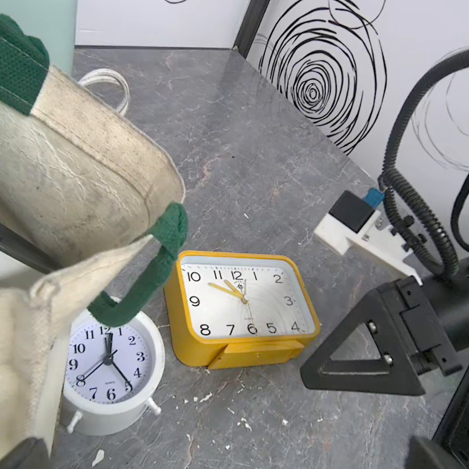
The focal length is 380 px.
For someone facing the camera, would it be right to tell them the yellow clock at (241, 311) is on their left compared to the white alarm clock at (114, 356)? yes
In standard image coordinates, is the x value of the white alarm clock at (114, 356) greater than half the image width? no
